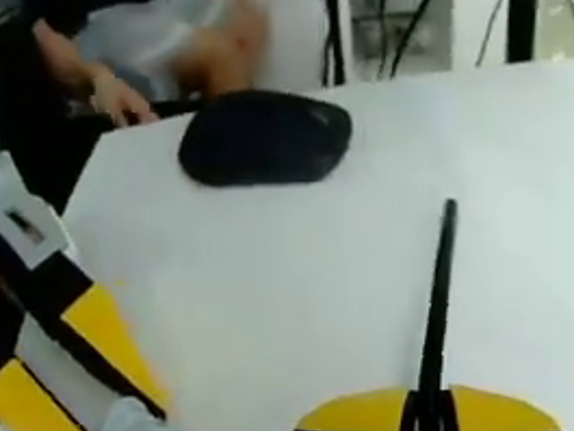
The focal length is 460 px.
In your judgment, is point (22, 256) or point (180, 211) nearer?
point (22, 256)

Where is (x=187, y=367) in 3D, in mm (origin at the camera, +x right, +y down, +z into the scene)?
(-40, 57, 167)

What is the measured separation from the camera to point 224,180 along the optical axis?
0.250 m

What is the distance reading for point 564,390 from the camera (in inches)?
5.06

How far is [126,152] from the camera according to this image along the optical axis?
297mm

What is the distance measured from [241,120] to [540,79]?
222mm

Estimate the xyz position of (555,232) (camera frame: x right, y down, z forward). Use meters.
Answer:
(0.120, 0.010, 0.182)

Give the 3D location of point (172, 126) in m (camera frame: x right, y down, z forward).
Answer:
(-0.083, -0.060, 0.315)

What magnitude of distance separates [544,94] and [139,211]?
275 millimetres

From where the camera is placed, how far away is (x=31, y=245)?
15.5 cm

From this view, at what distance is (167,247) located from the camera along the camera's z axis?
0.220 m

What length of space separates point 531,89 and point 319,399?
0.854 ft

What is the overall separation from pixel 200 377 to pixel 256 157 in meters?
0.123

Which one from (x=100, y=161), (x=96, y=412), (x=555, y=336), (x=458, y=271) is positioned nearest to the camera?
(x=96, y=412)

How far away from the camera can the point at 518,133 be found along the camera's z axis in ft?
0.806

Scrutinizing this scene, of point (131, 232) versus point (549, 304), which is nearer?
point (549, 304)

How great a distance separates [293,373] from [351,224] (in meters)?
0.081

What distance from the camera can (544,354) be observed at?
0.141 meters

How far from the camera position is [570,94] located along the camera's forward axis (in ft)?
0.889

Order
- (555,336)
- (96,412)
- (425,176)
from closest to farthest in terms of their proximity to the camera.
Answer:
(96,412) < (555,336) < (425,176)

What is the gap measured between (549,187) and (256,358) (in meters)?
0.163

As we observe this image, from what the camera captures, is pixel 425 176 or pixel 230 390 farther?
pixel 425 176

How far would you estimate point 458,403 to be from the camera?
3.75 inches
